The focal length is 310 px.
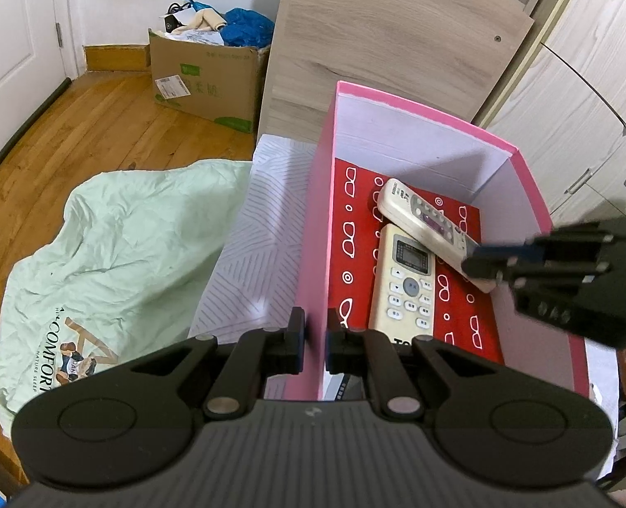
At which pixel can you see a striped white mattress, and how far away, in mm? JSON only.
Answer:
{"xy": [261, 220], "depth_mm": 268}

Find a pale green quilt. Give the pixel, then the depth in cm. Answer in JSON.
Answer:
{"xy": [113, 254], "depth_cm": 52.8}

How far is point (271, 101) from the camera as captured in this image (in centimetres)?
62.4

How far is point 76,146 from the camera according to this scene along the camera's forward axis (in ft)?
2.174

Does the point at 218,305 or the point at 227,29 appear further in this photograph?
the point at 227,29

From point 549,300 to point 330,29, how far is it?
561 mm

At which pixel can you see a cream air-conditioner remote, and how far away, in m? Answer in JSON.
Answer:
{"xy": [406, 287], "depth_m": 0.239}

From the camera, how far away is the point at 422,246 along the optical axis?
0.267 m

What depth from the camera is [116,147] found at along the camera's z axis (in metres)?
0.697

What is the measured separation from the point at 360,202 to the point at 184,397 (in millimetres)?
238

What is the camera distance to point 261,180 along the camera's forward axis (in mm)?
294

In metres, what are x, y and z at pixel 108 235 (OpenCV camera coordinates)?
(-0.421, -0.036, 0.534)

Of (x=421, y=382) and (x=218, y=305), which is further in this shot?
(x=218, y=305)

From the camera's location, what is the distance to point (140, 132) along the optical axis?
73.7 centimetres

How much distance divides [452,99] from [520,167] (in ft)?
1.196

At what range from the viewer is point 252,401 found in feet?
0.201

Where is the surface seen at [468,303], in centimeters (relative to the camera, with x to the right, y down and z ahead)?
(15.2, 4.9, 27.2)

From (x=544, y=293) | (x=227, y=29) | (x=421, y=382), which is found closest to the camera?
(x=421, y=382)

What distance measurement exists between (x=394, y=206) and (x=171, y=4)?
3.180 feet

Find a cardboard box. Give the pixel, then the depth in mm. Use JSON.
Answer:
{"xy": [205, 88], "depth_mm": 694}

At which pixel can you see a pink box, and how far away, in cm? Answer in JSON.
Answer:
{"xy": [427, 113], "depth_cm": 24.7}

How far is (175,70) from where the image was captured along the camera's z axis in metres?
0.660
